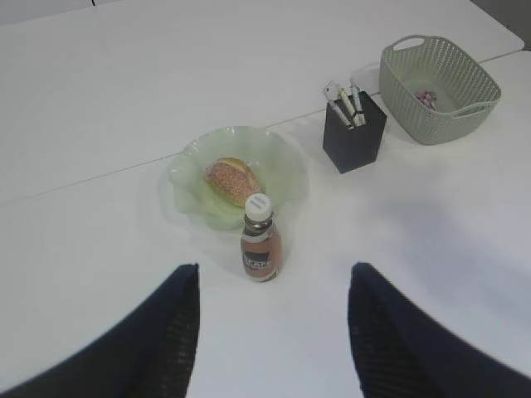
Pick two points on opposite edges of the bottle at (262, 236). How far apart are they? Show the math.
True size ≈ 5.0 cm
Endpoints: (242, 238), (280, 236)
Size in pixels = √((280 − 242)² + (238 − 236)²) = 38 px
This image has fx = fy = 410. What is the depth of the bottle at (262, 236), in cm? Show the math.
Depth = focal length × true size ÷ size in pixels = 410 × 5.0 ÷ 38 = 53.9 cm
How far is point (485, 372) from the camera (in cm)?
6.8
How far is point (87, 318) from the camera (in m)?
0.578
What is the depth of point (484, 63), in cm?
89.3
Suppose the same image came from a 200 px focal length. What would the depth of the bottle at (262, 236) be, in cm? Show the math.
Depth = focal length × true size ÷ size in pixels = 200 × 5.0 ÷ 38 = 26.3 cm
